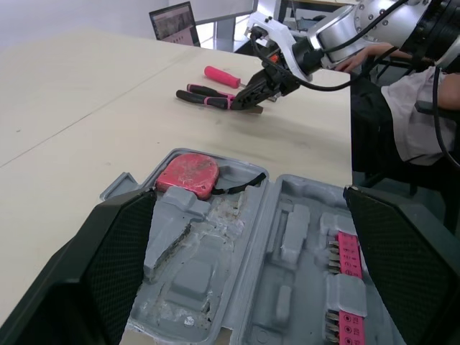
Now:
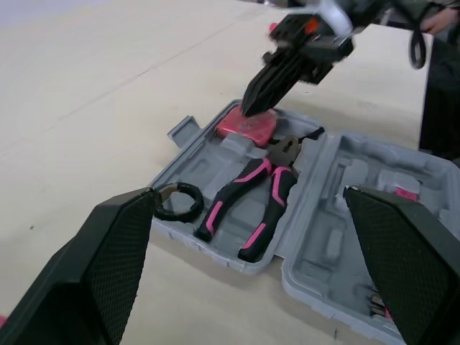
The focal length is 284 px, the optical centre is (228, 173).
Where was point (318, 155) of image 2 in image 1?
[261, 203]
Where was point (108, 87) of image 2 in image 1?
[33, 139]
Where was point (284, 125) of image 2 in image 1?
[227, 173]
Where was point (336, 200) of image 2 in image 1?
[281, 252]
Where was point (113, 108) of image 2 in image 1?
[40, 164]
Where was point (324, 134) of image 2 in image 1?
[266, 180]
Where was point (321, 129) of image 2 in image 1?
[262, 174]
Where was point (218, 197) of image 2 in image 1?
[158, 263]
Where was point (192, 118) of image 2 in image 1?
[128, 174]
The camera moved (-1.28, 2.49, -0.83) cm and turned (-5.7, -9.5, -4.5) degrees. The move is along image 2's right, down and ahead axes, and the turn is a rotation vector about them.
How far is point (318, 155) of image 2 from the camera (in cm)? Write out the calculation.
Same point in image 1: (261, 203)
Lens distortion: small
With the camera's turn undone = (261, 203) rotated by (5.7, 9.5, 4.5) degrees = (308, 180)
Shift in y = 180 - 155 = 25 px
Pixels from centre = 180 - 173 = 7 px
Depth = (focal length * move down - pixels from centre * move ahead) / shift = (284 * 2.49 - 7 * (-0.83)) / 25 = (707.16 - (-5.81)) / 25 = 712.97 / 25 = 28.5 cm
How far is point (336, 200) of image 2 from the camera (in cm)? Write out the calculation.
Same point in image 1: (281, 252)
Lens distortion: small
With the camera's turn undone = (281, 252) rotated by (5.7, 9.5, 4.5) degrees = (324, 231)
Shift in y = 231 - 200 = 31 px
Pixels from centre = 231 - 173 = 58 px
Depth = (focal length * move down - pixels from centre * move ahead) / shift = (284 * 2.49 - 58 * (-0.83)) / 31 = (707.16 - (-48.14)) / 31 = 755.3 / 31 = 24.4 cm
